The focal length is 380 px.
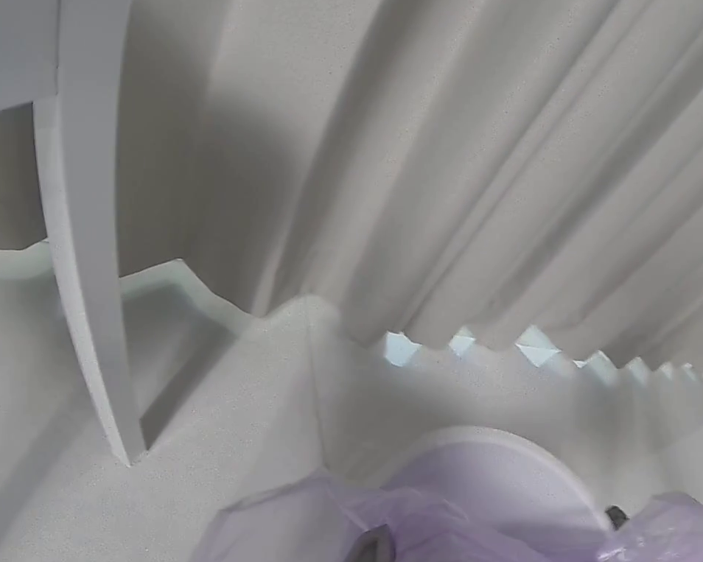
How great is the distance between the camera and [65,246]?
0.512 ft

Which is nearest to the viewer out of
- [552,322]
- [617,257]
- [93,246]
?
[93,246]

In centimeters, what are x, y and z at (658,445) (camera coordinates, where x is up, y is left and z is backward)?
(-37.8, -73.5, -68.6)

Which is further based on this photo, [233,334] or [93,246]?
[233,334]

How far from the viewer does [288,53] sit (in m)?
0.315

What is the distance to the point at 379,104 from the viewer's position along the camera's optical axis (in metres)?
0.369

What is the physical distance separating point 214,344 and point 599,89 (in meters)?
0.523

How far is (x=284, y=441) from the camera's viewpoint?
1.378ft

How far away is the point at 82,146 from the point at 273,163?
0.250m

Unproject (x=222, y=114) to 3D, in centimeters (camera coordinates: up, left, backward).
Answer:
(17.1, 13.2, -37.4)

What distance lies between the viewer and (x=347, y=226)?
19.07 inches

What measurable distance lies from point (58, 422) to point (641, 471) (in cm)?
99.9

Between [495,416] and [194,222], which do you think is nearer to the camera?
[194,222]

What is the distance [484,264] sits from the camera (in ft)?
1.528

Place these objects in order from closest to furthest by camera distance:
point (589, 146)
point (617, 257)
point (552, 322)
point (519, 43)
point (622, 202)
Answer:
point (519, 43) < point (589, 146) < point (622, 202) < point (617, 257) < point (552, 322)

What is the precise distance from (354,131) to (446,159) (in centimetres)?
9.5

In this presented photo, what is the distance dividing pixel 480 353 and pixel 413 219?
0.356 meters

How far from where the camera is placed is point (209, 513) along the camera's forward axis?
33.1 cm

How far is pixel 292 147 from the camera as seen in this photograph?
35.5 centimetres

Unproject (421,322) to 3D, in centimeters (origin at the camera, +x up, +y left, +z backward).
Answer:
(-6.0, -10.1, -54.6)

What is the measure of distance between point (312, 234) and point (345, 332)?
0.161 metres

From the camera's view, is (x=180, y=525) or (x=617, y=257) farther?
(x=617, y=257)

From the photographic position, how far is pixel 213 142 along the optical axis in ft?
1.294
